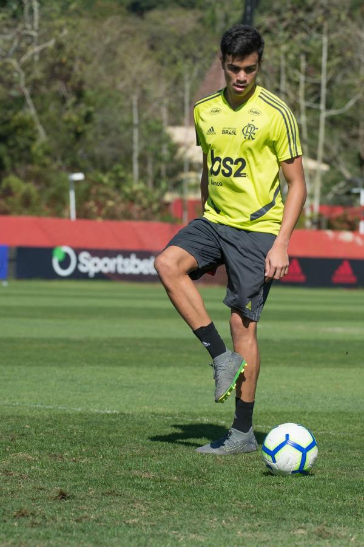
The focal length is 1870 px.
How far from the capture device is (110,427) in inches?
472

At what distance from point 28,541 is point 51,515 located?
0.71 m

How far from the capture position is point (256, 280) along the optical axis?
10.6 m

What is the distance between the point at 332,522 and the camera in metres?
7.61

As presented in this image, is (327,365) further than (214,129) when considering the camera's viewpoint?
Yes

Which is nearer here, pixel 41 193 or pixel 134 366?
pixel 134 366

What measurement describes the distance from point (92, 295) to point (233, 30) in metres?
36.5

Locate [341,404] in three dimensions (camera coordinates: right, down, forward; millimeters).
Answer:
(1291, 1058, 15070)

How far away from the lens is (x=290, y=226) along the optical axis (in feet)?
34.8

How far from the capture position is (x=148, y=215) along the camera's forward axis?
254ft

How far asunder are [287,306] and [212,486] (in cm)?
3397

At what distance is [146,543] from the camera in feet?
22.5

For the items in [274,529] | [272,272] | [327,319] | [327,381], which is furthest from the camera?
[327,319]

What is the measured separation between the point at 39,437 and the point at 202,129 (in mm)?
2055

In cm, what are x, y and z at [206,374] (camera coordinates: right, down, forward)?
(24, 101, 1856)

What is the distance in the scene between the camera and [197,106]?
10.9 metres

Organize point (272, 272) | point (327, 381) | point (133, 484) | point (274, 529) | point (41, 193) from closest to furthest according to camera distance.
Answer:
point (274, 529) → point (133, 484) → point (272, 272) → point (327, 381) → point (41, 193)

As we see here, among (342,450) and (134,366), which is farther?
(134,366)

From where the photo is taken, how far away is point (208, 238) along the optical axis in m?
10.8

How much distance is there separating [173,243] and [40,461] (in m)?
1.64

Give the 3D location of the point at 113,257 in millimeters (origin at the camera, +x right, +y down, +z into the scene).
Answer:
(-2175, -498, 58969)

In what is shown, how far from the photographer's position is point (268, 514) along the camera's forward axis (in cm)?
782

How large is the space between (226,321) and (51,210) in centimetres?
3984
